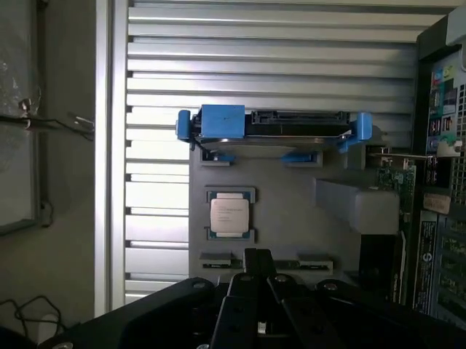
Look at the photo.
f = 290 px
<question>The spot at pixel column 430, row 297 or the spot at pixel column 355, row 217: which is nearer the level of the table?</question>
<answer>The one that's lower is the spot at pixel column 430, row 297.</answer>
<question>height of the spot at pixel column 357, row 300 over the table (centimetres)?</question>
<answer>Measured up from the table, the spot at pixel column 357, row 300 is at 23.7cm.</answer>
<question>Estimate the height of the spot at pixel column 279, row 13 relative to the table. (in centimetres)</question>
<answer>Measured up from the table, the spot at pixel column 279, row 13 is at 0.0cm.</answer>
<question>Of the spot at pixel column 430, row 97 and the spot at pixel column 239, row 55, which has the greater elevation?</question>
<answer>Of the spot at pixel column 430, row 97 and the spot at pixel column 239, row 55, the spot at pixel column 430, row 97 is higher.</answer>
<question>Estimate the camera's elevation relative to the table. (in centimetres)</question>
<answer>The lens's height over the table is 33.3cm.</answer>
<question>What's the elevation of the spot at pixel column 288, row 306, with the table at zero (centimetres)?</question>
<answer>The spot at pixel column 288, row 306 is 24.7cm above the table.</answer>
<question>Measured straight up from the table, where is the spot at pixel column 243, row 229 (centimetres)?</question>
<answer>The spot at pixel column 243, row 229 is 2.1cm above the table.</answer>
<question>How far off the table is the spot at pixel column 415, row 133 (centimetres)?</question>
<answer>The spot at pixel column 415, row 133 is 1.9cm above the table.</answer>
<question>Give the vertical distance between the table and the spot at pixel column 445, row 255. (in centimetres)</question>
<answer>Measured up from the table, the spot at pixel column 445, row 255 is at 3.2cm.</answer>
